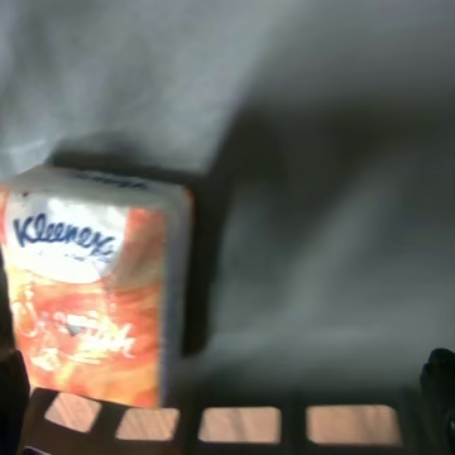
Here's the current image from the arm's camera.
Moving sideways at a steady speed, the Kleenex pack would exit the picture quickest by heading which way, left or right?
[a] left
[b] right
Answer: [a]
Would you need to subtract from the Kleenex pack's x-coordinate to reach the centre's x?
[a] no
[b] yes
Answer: [a]
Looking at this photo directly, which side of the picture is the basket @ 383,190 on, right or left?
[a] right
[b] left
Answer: [a]
